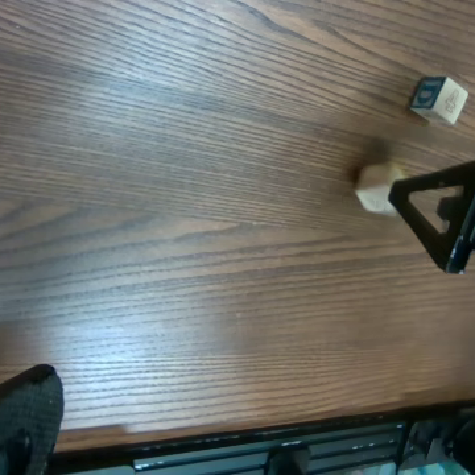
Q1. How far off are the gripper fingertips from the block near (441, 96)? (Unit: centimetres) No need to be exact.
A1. about 33 centimeters

